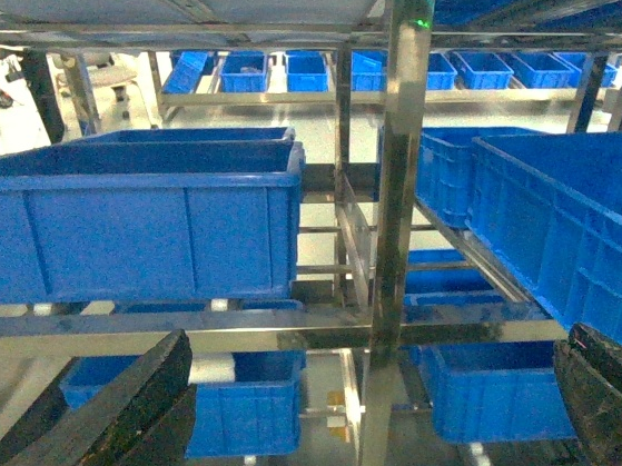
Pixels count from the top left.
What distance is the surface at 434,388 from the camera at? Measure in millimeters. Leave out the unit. 899
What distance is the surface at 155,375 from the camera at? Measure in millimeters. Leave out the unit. 83
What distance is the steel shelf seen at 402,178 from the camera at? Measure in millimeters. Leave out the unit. 466
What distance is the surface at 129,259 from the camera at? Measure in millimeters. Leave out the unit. 590
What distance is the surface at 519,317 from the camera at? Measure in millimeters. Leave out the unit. 572
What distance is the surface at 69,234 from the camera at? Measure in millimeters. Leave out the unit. 579
